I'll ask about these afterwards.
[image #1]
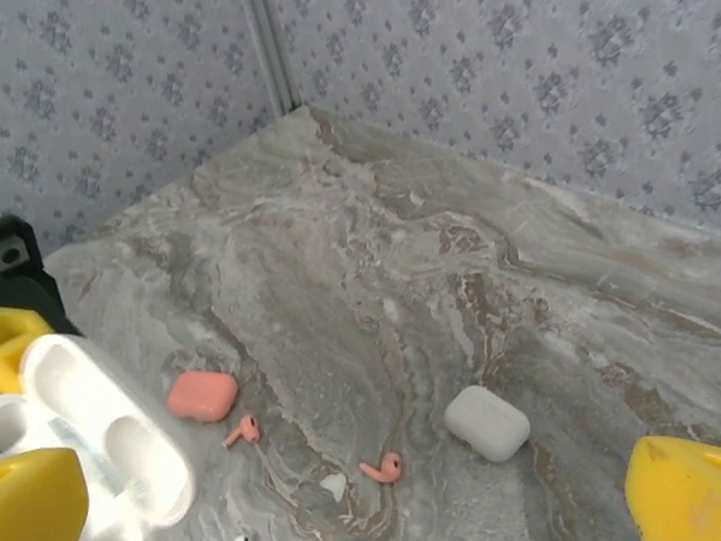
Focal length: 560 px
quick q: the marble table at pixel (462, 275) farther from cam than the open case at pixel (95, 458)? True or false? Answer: true
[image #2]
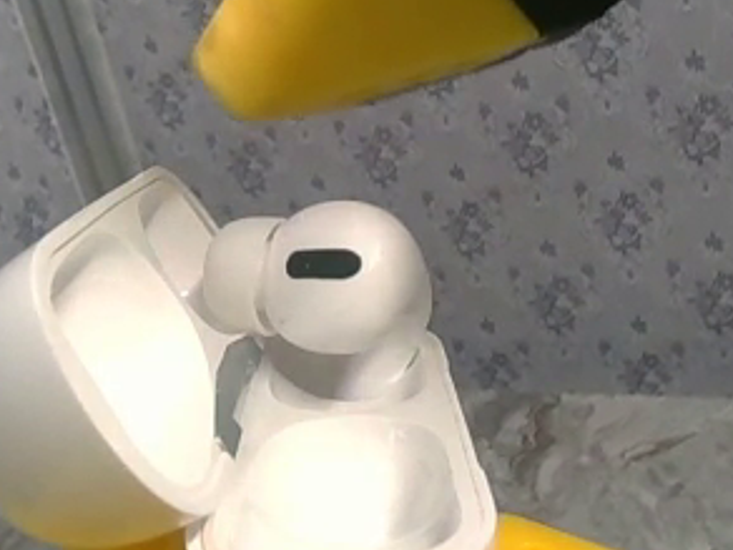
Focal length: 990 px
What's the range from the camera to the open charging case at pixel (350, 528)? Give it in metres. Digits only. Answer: 0.068
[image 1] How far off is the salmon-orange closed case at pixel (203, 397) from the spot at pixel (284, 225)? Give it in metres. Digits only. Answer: 0.257
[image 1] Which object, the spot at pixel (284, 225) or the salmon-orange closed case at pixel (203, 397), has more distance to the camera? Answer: spot at pixel (284, 225)
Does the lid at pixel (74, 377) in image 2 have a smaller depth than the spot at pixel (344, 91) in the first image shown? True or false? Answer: true
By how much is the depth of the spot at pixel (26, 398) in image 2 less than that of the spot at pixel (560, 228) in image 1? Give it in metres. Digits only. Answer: 0.515
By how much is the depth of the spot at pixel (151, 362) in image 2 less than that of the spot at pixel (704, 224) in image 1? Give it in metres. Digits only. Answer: 0.480
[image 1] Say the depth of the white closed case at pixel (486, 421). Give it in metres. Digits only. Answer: 0.411
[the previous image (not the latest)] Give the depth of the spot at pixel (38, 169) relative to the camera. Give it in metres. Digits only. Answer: 0.726
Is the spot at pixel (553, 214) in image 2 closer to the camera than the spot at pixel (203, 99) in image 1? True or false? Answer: true
